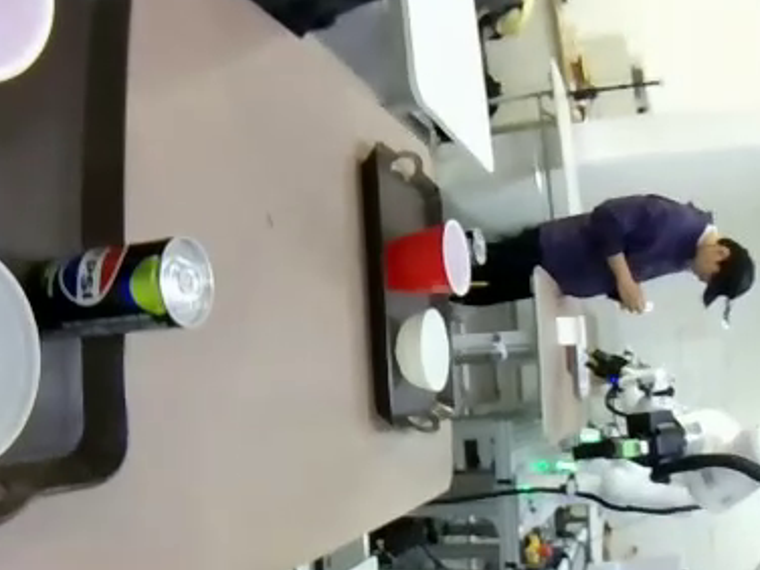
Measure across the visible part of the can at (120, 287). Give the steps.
Physical span ≈ 5.1 cm
Edge pixels: (115, 246), (126, 332)
Apparent span = √((126 − 115)² + (332 − 246)²) = 87 px
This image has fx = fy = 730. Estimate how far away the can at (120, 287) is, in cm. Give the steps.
Depth = focal length × physical span / apparent span = 730 × 5.1 / 87 = 42.8 cm
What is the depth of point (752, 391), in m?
4.692
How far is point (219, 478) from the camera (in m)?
0.692
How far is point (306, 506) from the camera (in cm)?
86.5
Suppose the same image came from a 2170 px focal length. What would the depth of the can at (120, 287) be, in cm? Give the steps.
Depth = focal length × physical span / apparent span = 2170 × 5.1 / 87 = 127.2 cm
